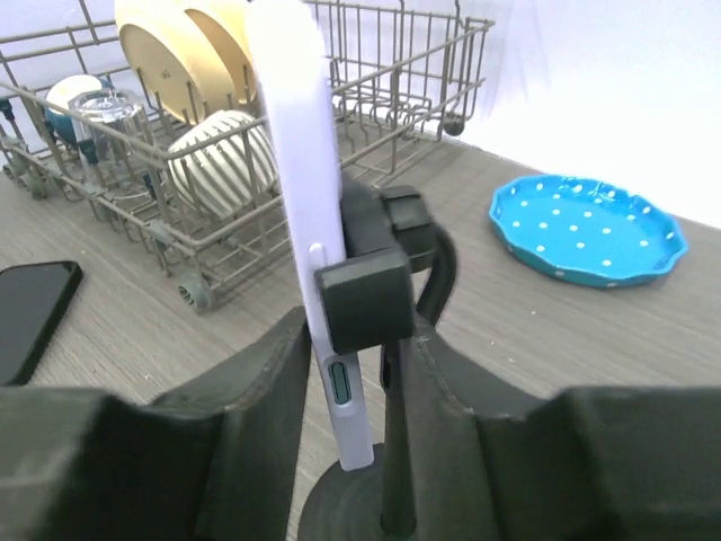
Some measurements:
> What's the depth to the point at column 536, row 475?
4.4 centimeters
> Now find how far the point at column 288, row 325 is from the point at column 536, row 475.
9.2 centimeters
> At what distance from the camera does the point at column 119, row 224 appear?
49.6 centimeters
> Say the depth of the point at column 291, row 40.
8.7 centimeters
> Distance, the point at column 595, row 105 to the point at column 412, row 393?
57.6 centimeters
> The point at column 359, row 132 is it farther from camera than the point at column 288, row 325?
yes
